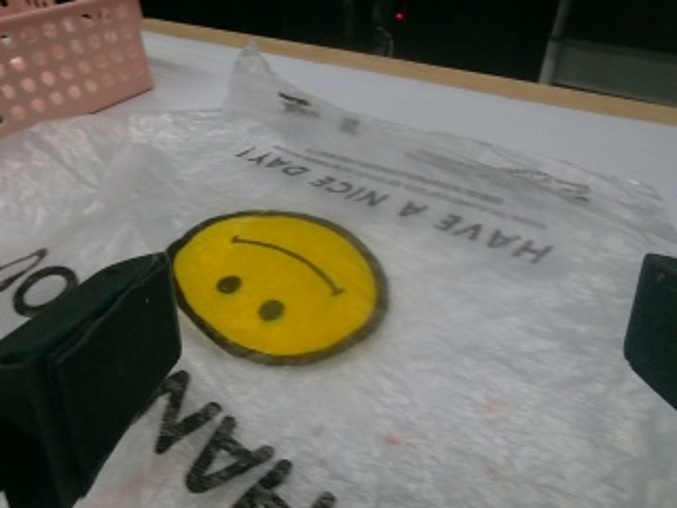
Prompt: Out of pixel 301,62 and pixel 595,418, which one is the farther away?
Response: Probably pixel 301,62.

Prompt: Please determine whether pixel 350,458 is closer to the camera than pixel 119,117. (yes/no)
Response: yes

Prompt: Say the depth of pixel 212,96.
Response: Close to 0.412 m.

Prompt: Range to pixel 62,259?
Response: 0.250 m, roughly.

